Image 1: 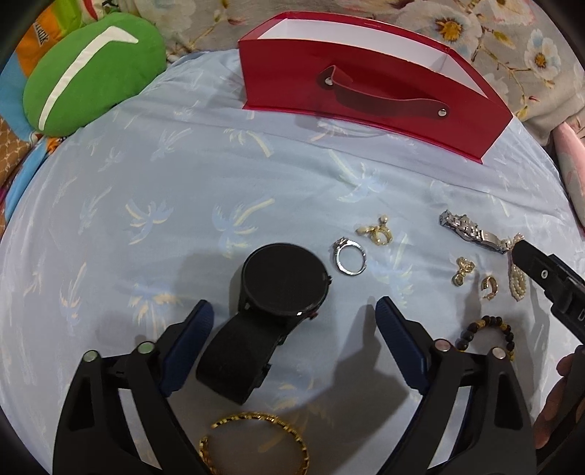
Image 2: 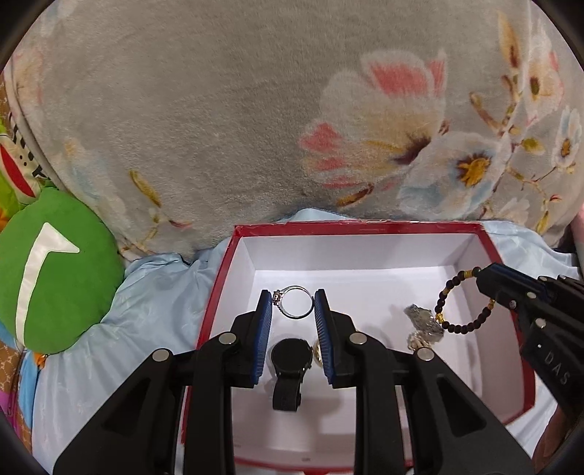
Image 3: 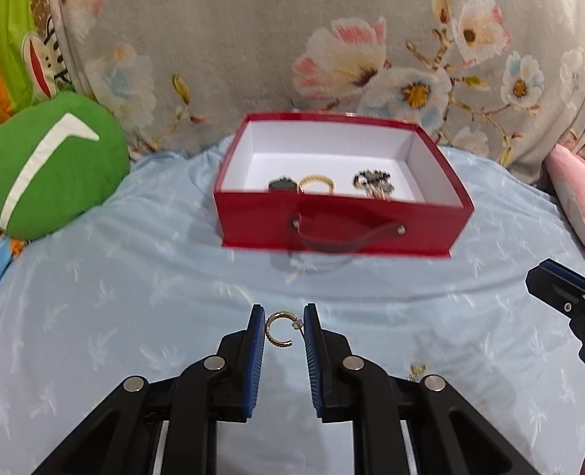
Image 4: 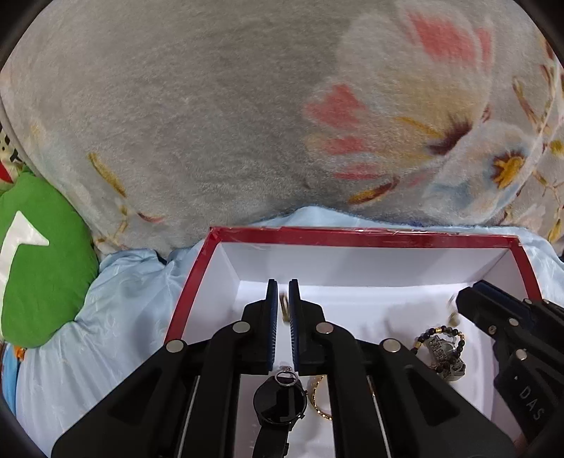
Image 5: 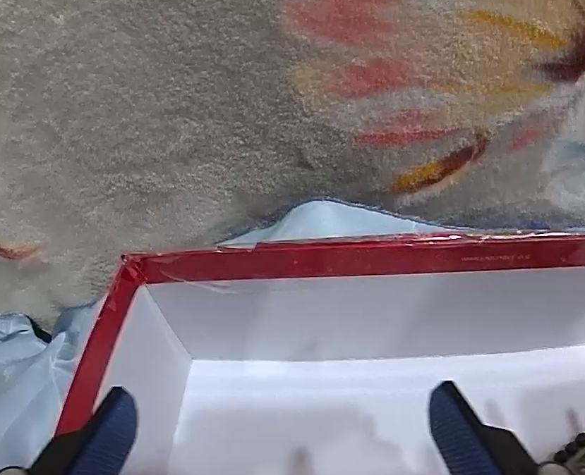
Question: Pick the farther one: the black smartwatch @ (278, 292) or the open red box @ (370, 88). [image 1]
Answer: The open red box lies farther out.

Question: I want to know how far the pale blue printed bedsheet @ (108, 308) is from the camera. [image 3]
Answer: 258 millimetres or so.

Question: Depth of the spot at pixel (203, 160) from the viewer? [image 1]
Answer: I'd estimate 177 millimetres.

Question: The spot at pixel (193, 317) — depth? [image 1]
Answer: It's about 91 millimetres away.

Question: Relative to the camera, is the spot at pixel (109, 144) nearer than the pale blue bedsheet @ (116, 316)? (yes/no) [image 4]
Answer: Yes.

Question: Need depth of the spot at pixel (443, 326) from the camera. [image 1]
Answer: 113 millimetres from the camera.

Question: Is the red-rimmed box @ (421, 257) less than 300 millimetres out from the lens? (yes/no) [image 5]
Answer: Yes.

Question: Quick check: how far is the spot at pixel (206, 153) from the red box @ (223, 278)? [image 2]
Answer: ~144 millimetres

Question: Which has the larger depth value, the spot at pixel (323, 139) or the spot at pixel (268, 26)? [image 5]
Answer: The spot at pixel (323, 139) is deeper.

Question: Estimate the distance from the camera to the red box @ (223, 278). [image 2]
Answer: Roughly 226 millimetres from the viewpoint.

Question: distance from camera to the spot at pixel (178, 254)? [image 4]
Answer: Estimated at 279 millimetres.

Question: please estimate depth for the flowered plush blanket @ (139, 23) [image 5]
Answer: I'd say 153 millimetres.

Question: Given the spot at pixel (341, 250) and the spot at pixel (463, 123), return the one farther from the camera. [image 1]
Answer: The spot at pixel (463, 123) is farther.

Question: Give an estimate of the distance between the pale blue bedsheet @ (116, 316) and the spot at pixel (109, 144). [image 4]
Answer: Somewhere around 197 millimetres.

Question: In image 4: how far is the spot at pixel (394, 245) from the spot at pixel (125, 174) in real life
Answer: Close to 270 millimetres.

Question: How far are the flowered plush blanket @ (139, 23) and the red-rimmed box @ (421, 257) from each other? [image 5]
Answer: ~149 millimetres

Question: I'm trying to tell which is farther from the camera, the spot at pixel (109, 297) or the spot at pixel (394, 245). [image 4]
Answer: The spot at pixel (109, 297) is the more distant one.

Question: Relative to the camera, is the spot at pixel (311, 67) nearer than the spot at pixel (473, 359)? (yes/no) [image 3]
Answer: No.

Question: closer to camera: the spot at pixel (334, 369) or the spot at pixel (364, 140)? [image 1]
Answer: The spot at pixel (334, 369) is the nearer one.

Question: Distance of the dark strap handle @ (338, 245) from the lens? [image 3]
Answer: Looks like 292 millimetres.

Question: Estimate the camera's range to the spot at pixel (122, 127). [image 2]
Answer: About 188 millimetres.

